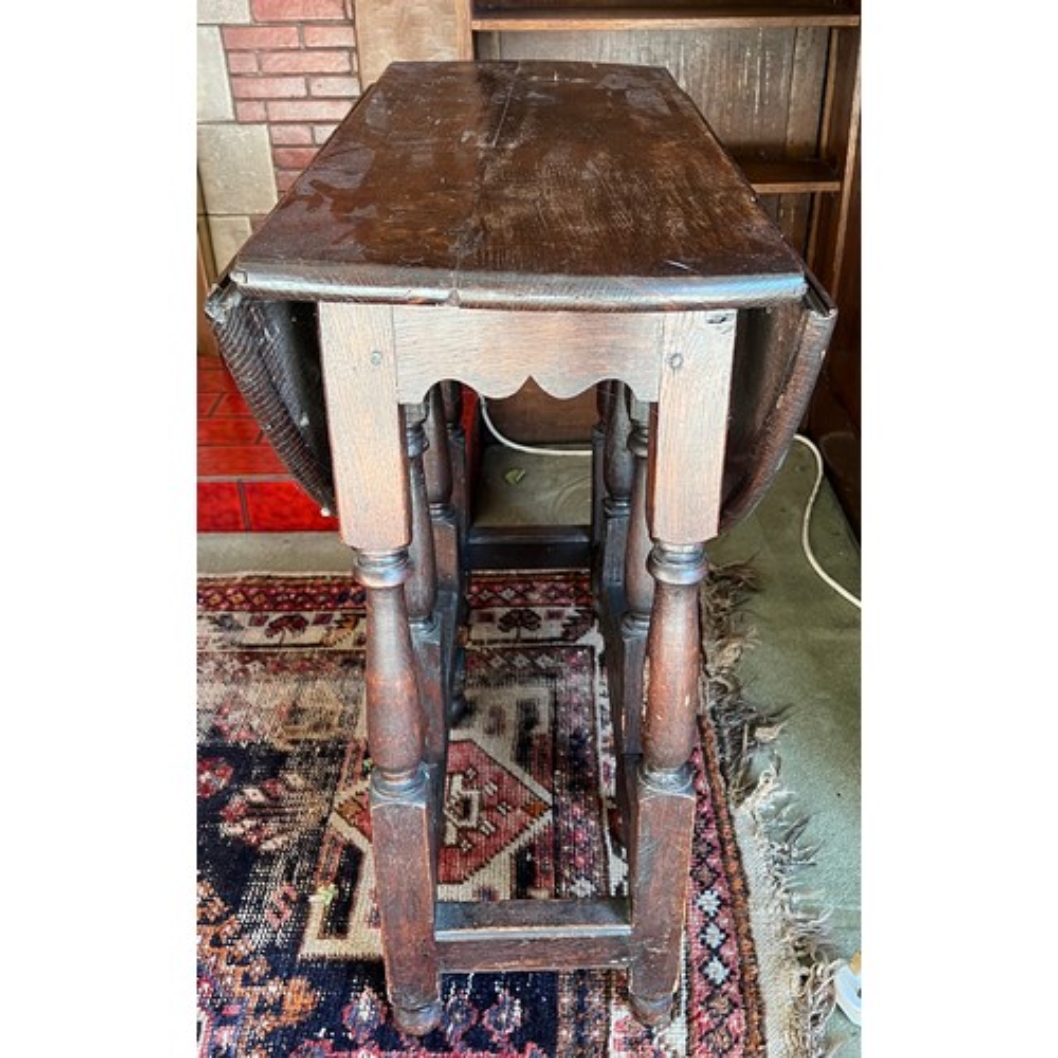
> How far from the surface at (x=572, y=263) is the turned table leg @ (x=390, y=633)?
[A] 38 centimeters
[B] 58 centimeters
A
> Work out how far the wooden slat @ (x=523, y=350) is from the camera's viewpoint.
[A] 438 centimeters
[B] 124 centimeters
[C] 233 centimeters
B
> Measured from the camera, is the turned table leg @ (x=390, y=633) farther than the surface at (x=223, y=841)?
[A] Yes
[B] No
B
